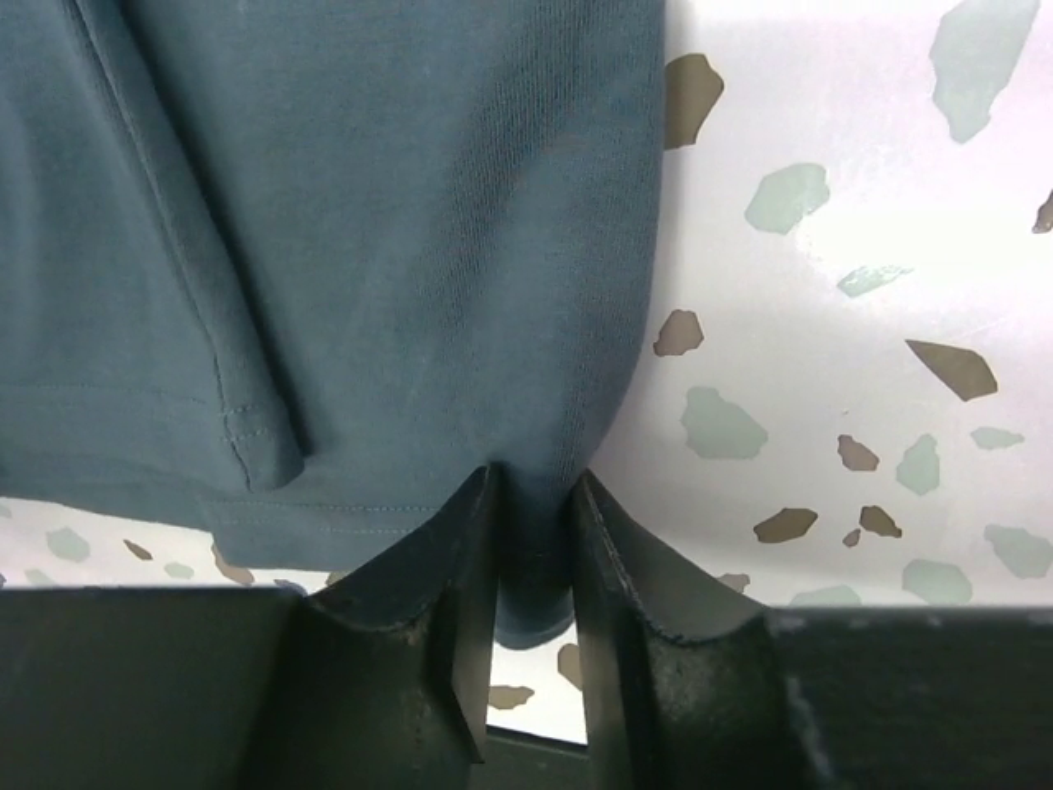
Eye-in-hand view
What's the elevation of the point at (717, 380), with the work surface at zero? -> 0.0 inches
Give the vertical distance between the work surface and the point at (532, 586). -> 0.8 inches
